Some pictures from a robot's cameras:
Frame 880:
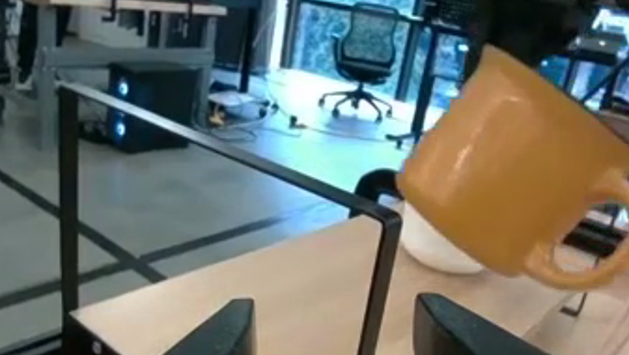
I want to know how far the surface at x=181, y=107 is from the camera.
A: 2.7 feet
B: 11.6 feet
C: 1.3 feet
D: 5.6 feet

B

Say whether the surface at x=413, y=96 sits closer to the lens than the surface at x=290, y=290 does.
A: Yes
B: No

B

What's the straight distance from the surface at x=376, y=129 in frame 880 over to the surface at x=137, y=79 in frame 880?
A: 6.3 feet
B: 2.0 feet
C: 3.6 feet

A

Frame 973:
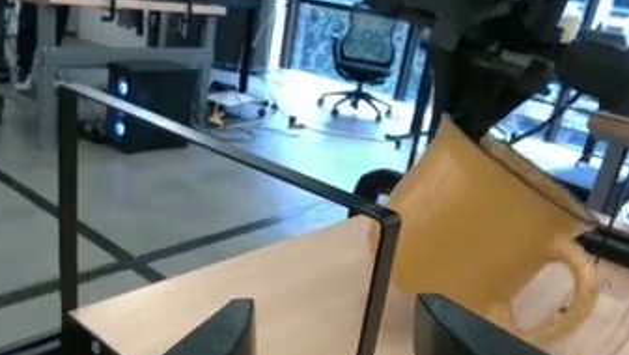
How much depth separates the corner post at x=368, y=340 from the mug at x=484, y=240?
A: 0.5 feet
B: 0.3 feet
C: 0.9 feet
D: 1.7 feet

A

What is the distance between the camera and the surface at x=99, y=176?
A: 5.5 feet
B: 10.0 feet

B

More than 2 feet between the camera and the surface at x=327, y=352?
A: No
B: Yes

A

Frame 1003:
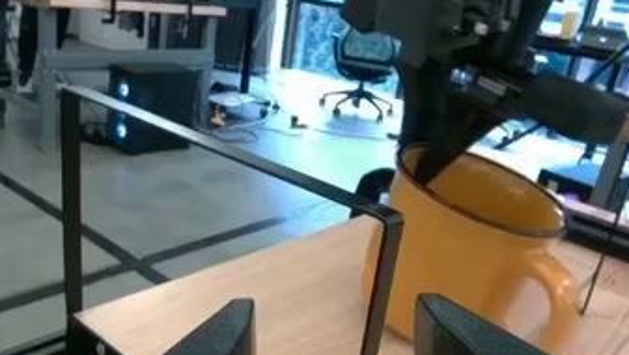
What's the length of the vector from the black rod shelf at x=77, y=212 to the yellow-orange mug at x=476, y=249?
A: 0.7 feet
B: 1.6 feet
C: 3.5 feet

A

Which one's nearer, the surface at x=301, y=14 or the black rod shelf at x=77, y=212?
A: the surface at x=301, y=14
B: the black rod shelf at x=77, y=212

B

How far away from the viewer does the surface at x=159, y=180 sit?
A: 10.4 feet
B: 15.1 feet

A

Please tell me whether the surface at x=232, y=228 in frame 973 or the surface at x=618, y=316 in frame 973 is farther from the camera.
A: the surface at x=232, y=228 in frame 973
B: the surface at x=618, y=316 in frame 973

A

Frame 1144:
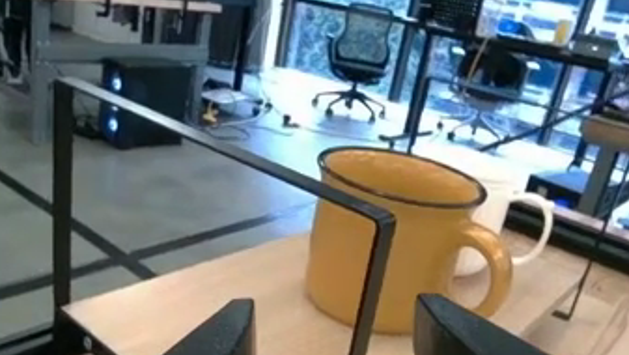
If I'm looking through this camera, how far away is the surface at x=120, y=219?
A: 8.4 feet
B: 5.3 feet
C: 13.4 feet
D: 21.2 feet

A

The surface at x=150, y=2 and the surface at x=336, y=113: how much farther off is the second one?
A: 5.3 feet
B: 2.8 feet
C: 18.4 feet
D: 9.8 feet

A

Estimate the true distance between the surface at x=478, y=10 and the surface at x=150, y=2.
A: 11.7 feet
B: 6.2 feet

B

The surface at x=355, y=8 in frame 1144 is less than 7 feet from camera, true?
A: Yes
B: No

B

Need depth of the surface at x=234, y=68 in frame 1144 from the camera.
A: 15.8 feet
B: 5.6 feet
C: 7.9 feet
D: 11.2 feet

A

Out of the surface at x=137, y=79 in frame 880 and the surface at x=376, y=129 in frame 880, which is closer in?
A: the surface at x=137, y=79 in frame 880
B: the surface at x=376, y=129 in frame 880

A

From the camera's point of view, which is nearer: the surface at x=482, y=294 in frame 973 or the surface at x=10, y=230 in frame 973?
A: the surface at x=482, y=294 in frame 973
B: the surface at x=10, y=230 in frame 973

A

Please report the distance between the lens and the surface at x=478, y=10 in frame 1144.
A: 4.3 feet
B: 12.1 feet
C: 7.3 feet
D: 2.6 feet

B

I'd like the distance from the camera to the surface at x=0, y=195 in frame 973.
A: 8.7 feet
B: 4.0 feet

A

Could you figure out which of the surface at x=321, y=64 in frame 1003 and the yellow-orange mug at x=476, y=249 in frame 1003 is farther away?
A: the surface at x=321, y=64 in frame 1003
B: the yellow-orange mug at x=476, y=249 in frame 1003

A

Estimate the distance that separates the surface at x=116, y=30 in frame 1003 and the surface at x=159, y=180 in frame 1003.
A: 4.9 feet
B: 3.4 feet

B

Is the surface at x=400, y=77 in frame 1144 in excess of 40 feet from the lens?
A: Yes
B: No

B

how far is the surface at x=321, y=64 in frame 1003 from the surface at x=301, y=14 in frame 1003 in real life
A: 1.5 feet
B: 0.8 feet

A

